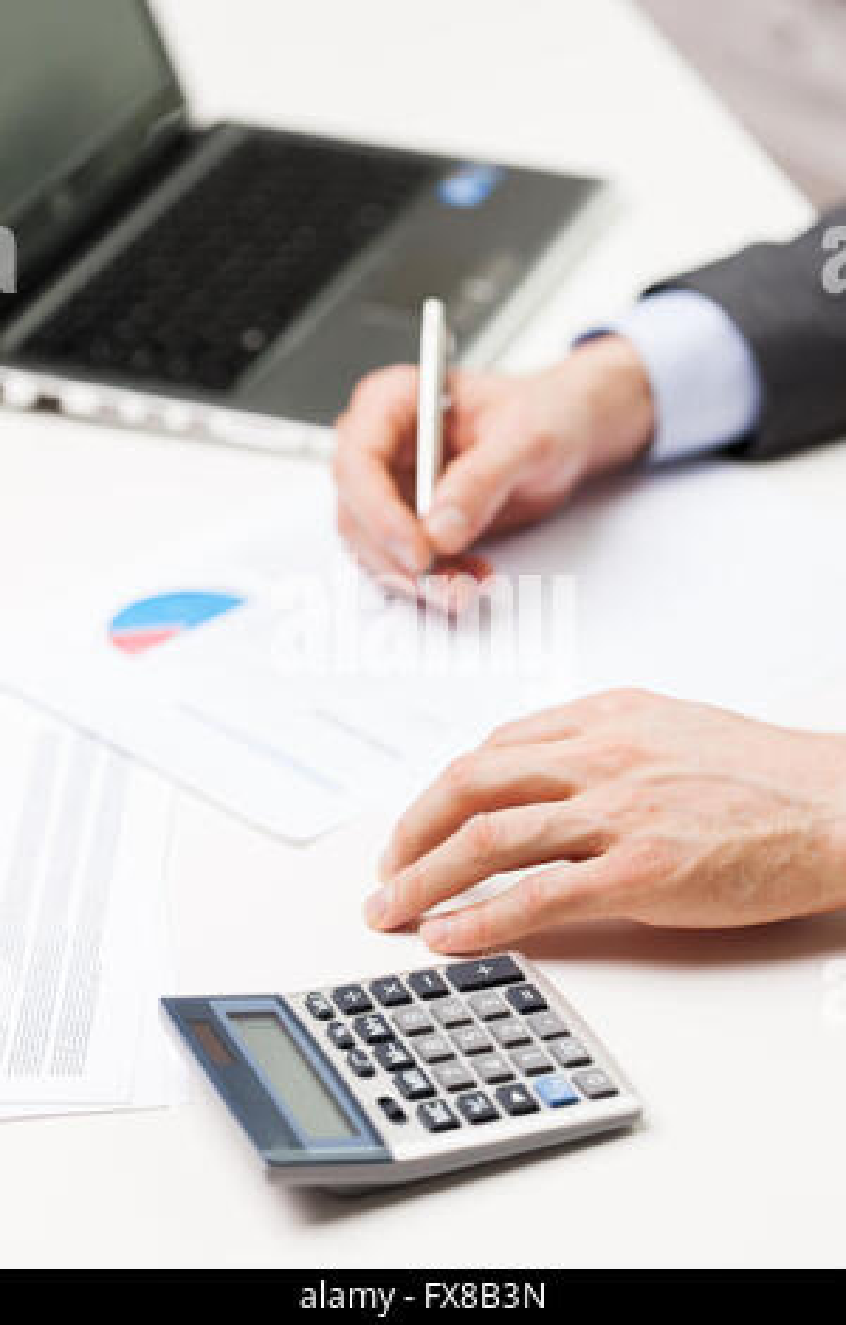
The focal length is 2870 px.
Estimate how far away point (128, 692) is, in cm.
114.6
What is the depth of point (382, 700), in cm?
114.4
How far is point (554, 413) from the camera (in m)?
1.279
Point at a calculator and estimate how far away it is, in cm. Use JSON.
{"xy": [407, 1072], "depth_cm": 96.0}
